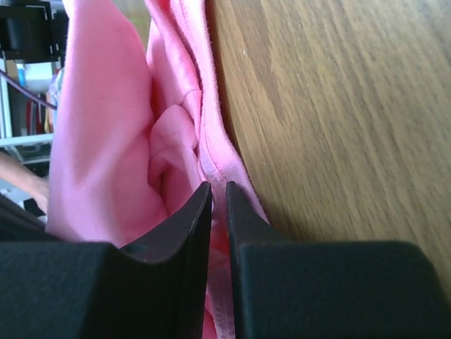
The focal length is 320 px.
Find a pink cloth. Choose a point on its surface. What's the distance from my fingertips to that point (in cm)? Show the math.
Where the fingertips would meet: at (219, 189), depth ≈ 14.9 cm
Pink cloth: at (140, 136), depth ≈ 17.0 cm
Ahead = object depth − fingertip depth = 17.0 − 14.9 = 2.1 cm
Right of the fingertips ≈ -4.3 cm
Down from the fingertips ≈ -2.6 cm
Straight-line distance = √(ahead² + right² + down²) = √(2.1² + (-4.3)² + (-2.6)²) = 5.4 cm
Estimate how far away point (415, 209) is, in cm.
7.1
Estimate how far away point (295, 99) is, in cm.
10.3
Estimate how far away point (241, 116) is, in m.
0.136
